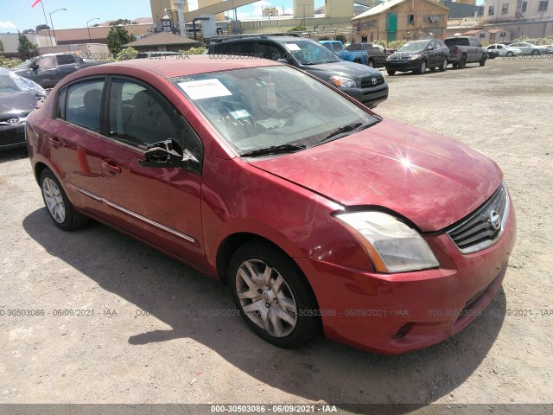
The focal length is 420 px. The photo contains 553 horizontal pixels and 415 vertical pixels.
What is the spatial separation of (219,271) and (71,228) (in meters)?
2.34

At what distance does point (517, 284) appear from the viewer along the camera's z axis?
3.09 meters

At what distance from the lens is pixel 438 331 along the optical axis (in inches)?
87.2

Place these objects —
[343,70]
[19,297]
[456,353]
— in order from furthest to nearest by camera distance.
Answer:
[343,70]
[19,297]
[456,353]

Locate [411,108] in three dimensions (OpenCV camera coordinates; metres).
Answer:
(3.28, -2.40, 10.22)

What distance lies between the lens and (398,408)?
217cm

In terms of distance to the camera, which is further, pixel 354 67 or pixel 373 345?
pixel 354 67

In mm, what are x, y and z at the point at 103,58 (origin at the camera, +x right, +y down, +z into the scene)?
(-17362, -14937, 42156)

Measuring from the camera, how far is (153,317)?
3.00 metres

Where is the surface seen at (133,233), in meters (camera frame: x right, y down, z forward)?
(-1.18, 0.22, 3.46)

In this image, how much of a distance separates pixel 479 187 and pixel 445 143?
712mm

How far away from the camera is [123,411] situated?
7.35 ft

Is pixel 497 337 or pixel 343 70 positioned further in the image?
pixel 343 70

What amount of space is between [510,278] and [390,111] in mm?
7521

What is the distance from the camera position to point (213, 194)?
2.60m

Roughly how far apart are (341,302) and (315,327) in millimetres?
319

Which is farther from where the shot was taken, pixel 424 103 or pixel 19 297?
pixel 424 103

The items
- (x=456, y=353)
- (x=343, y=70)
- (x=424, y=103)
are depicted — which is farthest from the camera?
(x=424, y=103)

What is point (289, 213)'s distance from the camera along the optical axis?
223cm

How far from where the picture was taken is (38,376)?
252 centimetres

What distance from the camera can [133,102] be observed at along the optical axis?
322 centimetres

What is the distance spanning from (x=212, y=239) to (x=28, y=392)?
1.35m

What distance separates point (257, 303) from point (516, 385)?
1.50 meters
